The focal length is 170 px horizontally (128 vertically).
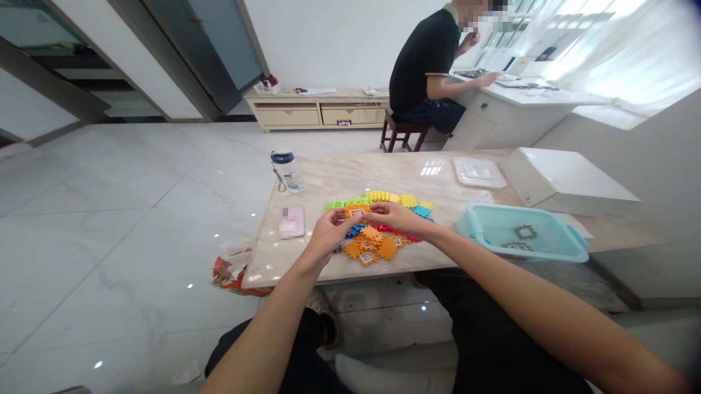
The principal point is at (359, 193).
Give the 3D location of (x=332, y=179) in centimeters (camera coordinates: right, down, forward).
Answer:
(-11.3, -7.9, 72.8)

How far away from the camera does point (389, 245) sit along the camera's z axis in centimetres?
50.6

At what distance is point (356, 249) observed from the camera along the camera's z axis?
1.625 feet

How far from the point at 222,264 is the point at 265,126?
1731mm

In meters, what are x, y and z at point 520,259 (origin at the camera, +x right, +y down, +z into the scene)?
(0.434, 0.235, 0.467)

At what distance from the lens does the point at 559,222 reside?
477 mm

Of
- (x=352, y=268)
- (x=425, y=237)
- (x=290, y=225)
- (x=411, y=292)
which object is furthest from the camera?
(x=411, y=292)

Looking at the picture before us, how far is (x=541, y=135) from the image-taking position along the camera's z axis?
1015 millimetres

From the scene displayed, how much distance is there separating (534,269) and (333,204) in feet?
3.91

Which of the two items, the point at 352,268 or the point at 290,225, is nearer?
the point at 352,268

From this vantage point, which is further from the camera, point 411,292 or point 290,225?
point 411,292

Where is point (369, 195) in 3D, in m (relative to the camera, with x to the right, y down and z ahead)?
(0.039, 0.009, 0.648)

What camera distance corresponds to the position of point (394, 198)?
640 millimetres

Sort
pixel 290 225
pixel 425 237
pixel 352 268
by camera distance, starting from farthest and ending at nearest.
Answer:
pixel 290 225
pixel 352 268
pixel 425 237

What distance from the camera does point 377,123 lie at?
187.5 centimetres

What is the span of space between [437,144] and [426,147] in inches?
3.85

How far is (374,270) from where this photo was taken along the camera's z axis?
471 mm

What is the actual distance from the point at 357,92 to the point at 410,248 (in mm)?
1833

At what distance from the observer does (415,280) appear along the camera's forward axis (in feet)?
2.27

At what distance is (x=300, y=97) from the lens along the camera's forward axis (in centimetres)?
154.3

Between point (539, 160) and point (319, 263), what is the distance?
0.91 m

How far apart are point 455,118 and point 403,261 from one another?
1267mm
